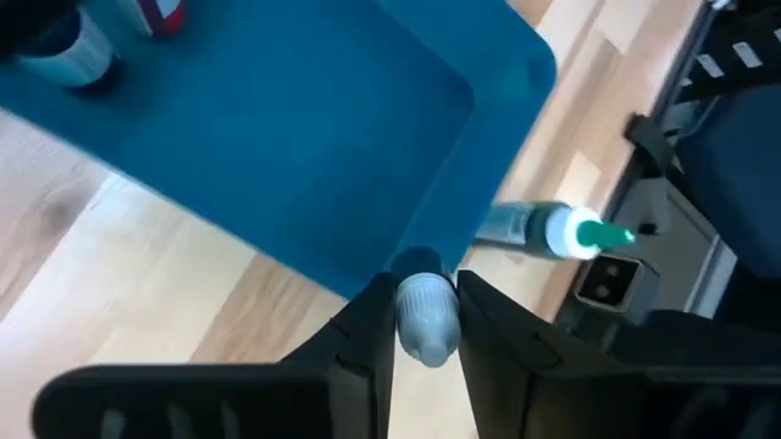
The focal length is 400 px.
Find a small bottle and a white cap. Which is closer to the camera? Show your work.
Small bottle: at (554, 231), depth ≈ 21.3 cm
White cap: at (427, 300), depth ≈ 9.1 cm
Compare the depths: 9.1 < 21.3
Answer: white cap
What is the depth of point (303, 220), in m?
0.249
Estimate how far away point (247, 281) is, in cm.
23.8
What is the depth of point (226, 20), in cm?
22.8
